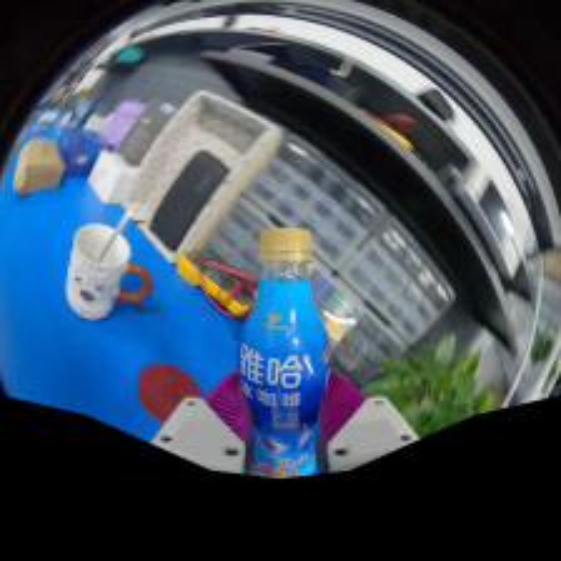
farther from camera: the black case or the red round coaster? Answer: The black case
